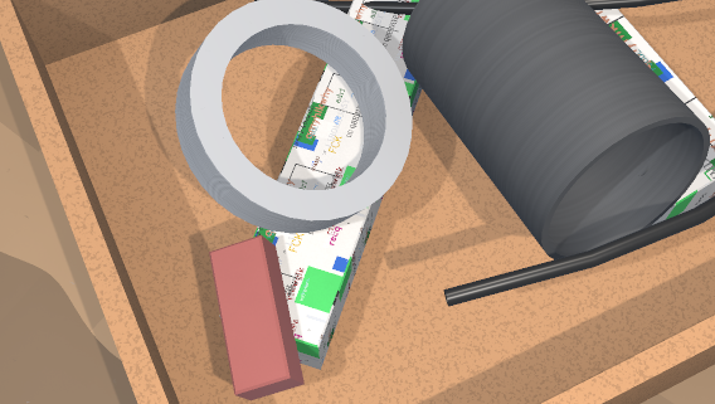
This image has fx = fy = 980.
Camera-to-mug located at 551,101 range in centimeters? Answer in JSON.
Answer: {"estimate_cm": 36.4}
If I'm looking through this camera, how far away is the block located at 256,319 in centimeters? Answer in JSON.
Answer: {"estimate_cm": 41.2}
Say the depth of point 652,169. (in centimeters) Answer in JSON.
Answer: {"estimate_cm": 41.2}
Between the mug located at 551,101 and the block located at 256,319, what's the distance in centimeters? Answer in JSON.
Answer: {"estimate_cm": 15.1}
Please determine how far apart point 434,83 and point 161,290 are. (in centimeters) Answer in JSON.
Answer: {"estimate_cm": 16.6}
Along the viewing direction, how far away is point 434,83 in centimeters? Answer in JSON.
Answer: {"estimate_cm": 41.4}
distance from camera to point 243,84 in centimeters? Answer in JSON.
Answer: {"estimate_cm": 52.0}
